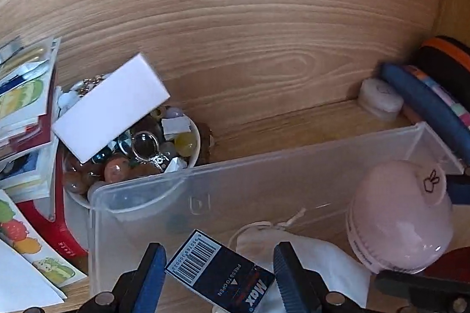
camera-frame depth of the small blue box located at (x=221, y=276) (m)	0.11
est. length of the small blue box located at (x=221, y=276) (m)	0.05
